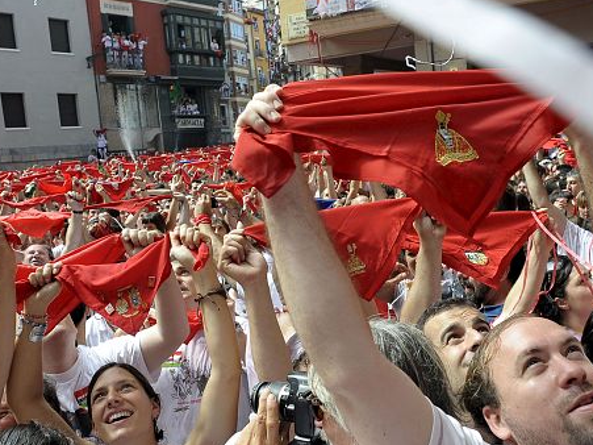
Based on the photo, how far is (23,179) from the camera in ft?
44.1

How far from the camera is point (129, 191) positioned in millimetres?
9203

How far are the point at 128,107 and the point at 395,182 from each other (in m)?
36.4

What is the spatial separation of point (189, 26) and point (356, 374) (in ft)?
134

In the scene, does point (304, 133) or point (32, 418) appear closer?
point (304, 133)

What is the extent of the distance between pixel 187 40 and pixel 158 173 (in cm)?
2891

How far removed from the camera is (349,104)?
1.94m

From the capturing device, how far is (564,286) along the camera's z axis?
379 cm

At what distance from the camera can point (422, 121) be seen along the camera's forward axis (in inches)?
76.8

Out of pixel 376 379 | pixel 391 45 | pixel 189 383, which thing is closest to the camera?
pixel 376 379

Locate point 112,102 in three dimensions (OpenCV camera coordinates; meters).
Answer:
(-9.28, -6.09, 35.72)

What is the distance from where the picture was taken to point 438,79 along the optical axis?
2.01 meters

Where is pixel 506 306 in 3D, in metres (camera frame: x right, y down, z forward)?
(1.11, 0.44, 3.56)

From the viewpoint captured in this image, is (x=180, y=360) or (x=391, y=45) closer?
(x=180, y=360)

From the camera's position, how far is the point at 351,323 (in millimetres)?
1489

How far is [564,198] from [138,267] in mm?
4283

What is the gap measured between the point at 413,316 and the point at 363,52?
14826 mm

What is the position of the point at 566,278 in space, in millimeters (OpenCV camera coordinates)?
(1525, 316, 3819)

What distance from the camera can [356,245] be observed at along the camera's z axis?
3.69m

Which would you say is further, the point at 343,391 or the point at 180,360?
the point at 180,360

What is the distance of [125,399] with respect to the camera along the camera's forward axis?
2806 mm

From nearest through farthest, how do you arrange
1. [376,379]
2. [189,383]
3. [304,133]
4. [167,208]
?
[376,379]
[304,133]
[189,383]
[167,208]

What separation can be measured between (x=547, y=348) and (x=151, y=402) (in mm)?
1769
